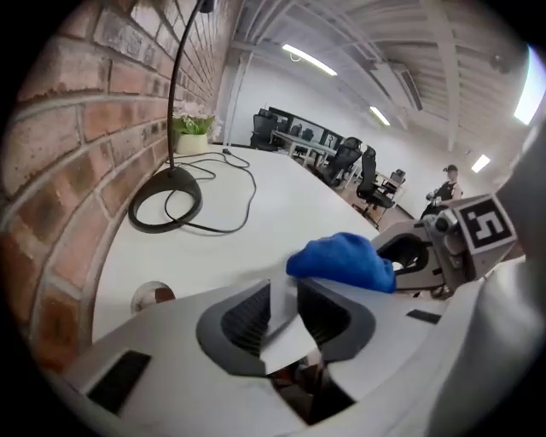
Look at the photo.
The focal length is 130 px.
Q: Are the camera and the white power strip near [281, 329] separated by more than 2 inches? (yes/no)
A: Yes.
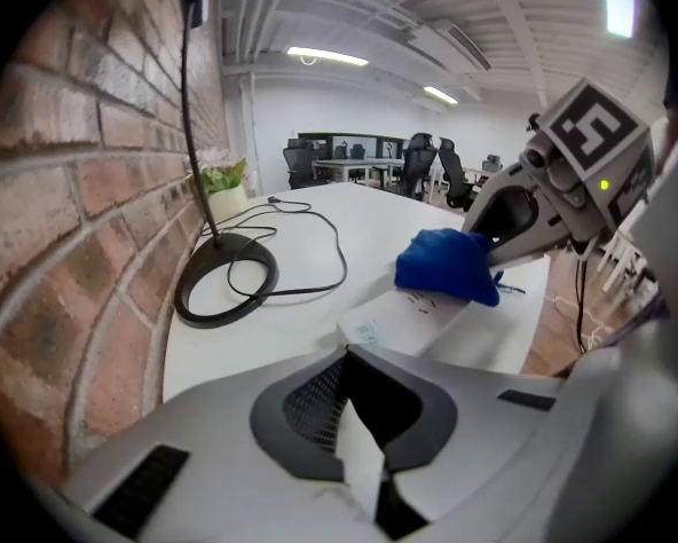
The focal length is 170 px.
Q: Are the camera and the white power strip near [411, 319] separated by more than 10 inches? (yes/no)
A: No.
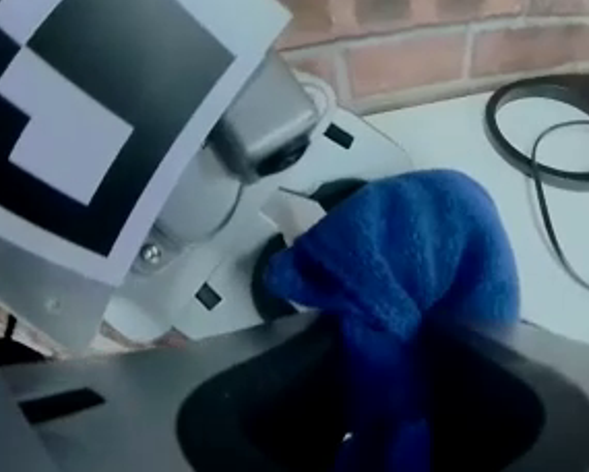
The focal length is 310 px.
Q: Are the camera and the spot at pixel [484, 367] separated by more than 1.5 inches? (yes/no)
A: Yes.
